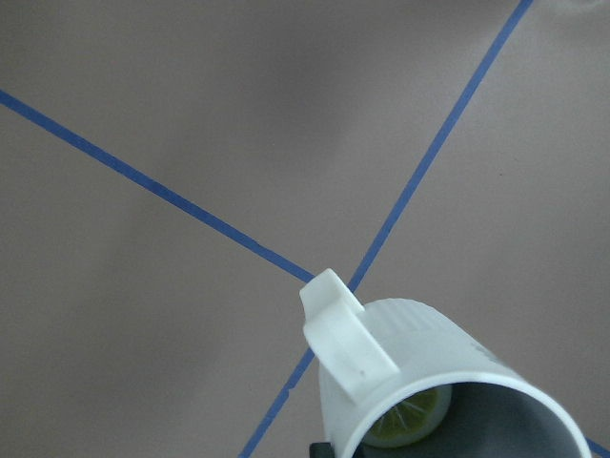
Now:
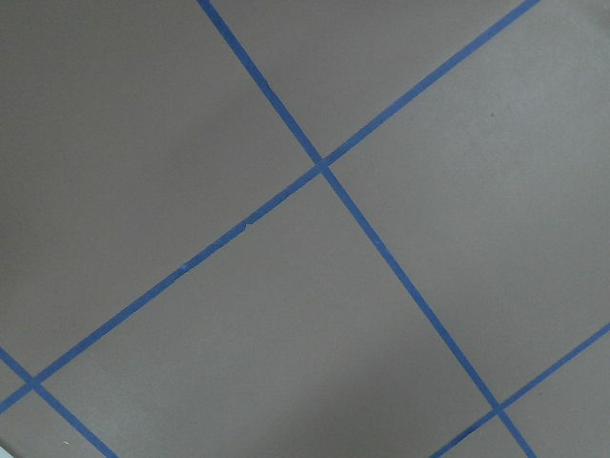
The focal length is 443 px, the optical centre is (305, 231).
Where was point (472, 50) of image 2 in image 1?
[454, 120]
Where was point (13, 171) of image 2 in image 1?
[32, 437]
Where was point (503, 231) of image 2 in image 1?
[561, 285]
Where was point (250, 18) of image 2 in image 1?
[214, 187]
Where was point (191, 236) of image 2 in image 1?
[236, 427]
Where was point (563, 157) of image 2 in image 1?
[594, 185]
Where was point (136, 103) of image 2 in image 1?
[131, 319]
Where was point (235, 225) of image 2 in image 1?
[278, 397]
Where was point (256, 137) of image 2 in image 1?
[266, 301]
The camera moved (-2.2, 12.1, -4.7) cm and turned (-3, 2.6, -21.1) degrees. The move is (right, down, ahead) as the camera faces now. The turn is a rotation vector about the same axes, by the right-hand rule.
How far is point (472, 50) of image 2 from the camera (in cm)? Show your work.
In image 1: (454, 120)
Lens distortion: small
Without the rotation = (454, 120) rotated by (3, -2.6, 21.1) degrees = (468, 155)
Parallax in y = 155 - 50 = 105 px
Pixels from centre = 155 - 231 = -76 px
Depth = (focal length × move down - pixels from centre × move ahead) / parallax = (443 × 12.1 - (-76) × (-4.7)) / 105 = (5360.3 - 357.2) / 105 = 5003.1 / 105 = 47.6 cm
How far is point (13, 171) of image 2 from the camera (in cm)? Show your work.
In image 1: (32, 437)
Lens distortion: small
Without the rotation = (32, 437) rotated by (3, -2.6, 21.1) degrees = (-45, 300)
Parallax in y = 300 - 171 = 129 px
Pixels from centre = 300 - 231 = 69 px
Depth = (focal length × move down - pixels from centre × move ahead) / parallax = (443 × 12.1 - 69 × (-4.7)) / 129 = (5360.3 - (-324.3)) / 129 = 5684.6 / 129 = 44.1 cm
